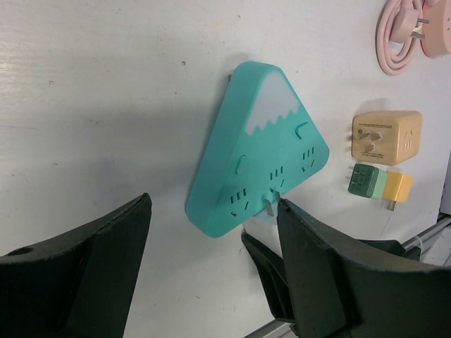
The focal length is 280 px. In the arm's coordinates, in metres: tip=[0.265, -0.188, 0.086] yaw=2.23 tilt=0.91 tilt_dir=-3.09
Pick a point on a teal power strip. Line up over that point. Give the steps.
Teal power strip: at (266, 146)
Spot straight below the gripper: (158, 179)
Error right in the picture ≈ 0.071 m
Error up in the picture ≈ 0.026 m
Picture right, in the arm's axes = (cos(yaw), sin(yaw)) = (cos(2.23), sin(2.23)) = (-0.612, 0.790)
Picture up, in the arm's axes = (-sin(yaw), cos(yaw)) = (-0.790, -0.612)
Move = error right * picture right + error up * picture up = 0.071 * (-0.612, 0.790) + 0.026 * (-0.790, -0.612) = (-0.064, 0.040) m
New position = tip + move = (0.265, -0.188) + (-0.064, 0.040) = (0.201, -0.148) m
Distance to move = sqrt((-0.064)^2 + 0.040^2) = 0.075 m
Lined up to begin with (within 0.02 m)? 0.075 >= 0.02, so no
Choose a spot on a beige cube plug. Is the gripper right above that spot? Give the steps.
Beige cube plug: at (385, 135)
Spot straight below the gripper: (158, 179)
Error right in the picture ≈ 0.251 m
Error up in the picture ≈ 0.030 m
Picture right, in the arm's axes = (cos(yaw), sin(yaw)) = (cos(2.23), sin(2.23)) = (-0.612, 0.790)
Picture up, in the arm's axes = (-sin(yaw), cos(yaw)) = (-0.790, -0.612)
Move = error right * picture right + error up * picture up = 0.251 * (-0.612, 0.790) + 0.030 * (-0.790, -0.612) = (-0.177, 0.180) m
New position = tip + move = (0.265, -0.188) + (-0.177, 0.180) = (0.088, -0.008) m
Distance to move = sqrt((-0.177)^2 + 0.180^2) = 0.252 m
Lined up (within 0.02 m)? 0.252 >= 0.02, so no
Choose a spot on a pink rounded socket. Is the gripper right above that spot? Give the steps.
Pink rounded socket: at (437, 32)
Spot straight below the gripper: (158, 179)
Error right in the picture ≈ 0.398 m
Error up in the picture ≈ 0.170 m
Picture right, in the arm's axes = (cos(yaw), sin(yaw)) = (cos(2.23), sin(2.23)) = (-0.612, 0.790)
Picture up, in the arm's axes = (-sin(yaw), cos(yaw)) = (-0.790, -0.612)
Move = error right * picture right + error up * picture up = 0.398 * (-0.612, 0.790) + 0.170 * (-0.790, -0.612) = (-0.378, 0.210) m
New position = tip + move = (0.265, -0.188) + (-0.378, 0.210) = (-0.113, 0.022) m
Distance to move = sqrt((-0.378)^2 + 0.210^2) = 0.432 m
Lined up (within 0.02 m)? 0.432 >= 0.02, so no
